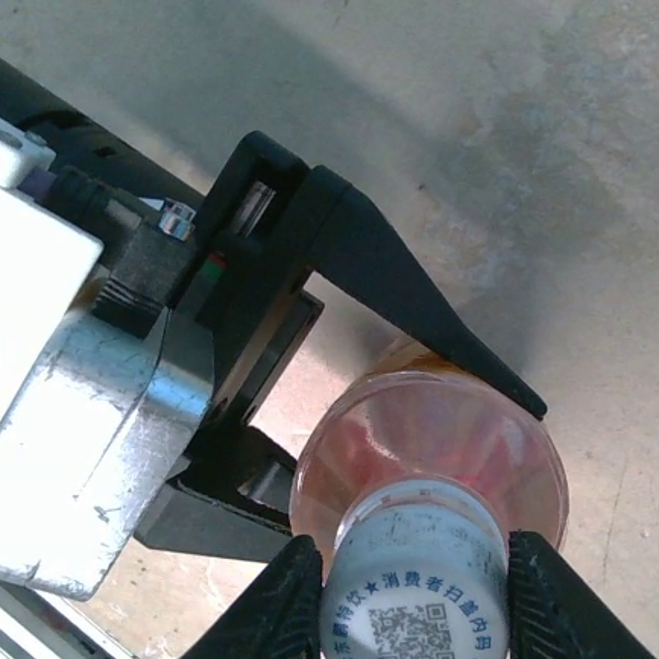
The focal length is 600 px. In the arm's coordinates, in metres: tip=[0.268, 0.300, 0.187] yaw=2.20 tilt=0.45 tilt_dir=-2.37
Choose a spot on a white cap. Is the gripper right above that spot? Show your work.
White cap: at (415, 621)
Spot straight below the gripper: (416, 563)
Gap right in the image ≈ 0.000 m
Gap up in the image ≈ -0.007 m
Image right, in the arm's axes = (cos(yaw), sin(yaw)) = (cos(2.20), sin(2.20)) = (-0.589, 0.808)
Image up, in the arm's axes = (-sin(yaw), cos(yaw)) = (-0.808, -0.589)
Move = gap right × image right + gap up × image up = 0.000 × (-0.589, 0.808) + (-0.007) × (-0.808, -0.589) = (0.006, 0.004) m
Target = tip + move = (0.268, 0.300) + (0.006, 0.004) = (0.274, 0.304) m
Distance to move = √(0.006² + 0.004²) = 0.007 m
Lined up (within 0.02 m)? 0.007 < 0.02, so yes
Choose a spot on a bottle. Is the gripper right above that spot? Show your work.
Bottle: at (489, 482)
Spot straight below the gripper: (416, 563)
Gap right in the image ≈ 0.014 m
Gap up in the image ≈ 0.004 m
Image right, in the arm's axes = (cos(yaw), sin(yaw)) = (cos(2.20), sin(2.20)) = (-0.589, 0.808)
Image up, in the arm's axes = (-sin(yaw), cos(yaw)) = (-0.808, -0.589)
Move = gap right × image right + gap up × image up = 0.014 × (-0.589, 0.808) + 0.004 × (-0.808, -0.589) = (-0.011, 0.009) m
Target = tip + move = (0.268, 0.300) + (-0.011, 0.009) = (0.257, 0.309) m
Distance to move = √((-0.011)² + 0.009²) = 0.014 m
Lined up (within 0.02 m)? 0.014 < 0.02, so yes
